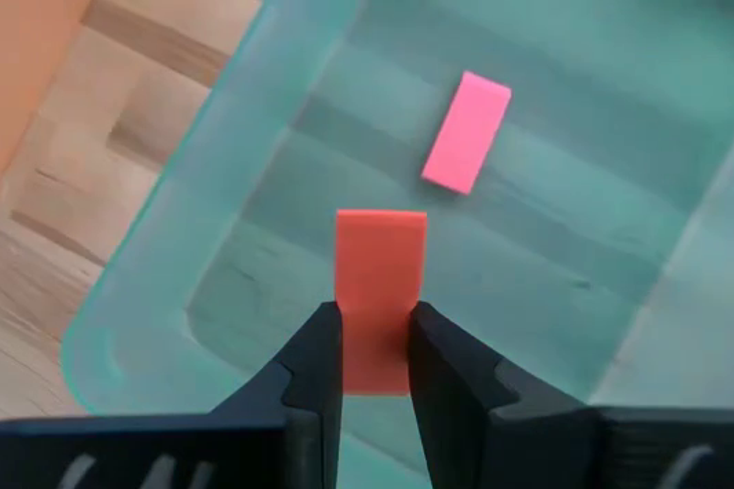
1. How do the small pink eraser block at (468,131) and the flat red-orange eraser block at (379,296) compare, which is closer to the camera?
the flat red-orange eraser block
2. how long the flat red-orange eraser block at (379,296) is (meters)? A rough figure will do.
0.04 metres
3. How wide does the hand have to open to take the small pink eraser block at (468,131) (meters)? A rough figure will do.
0.02 metres
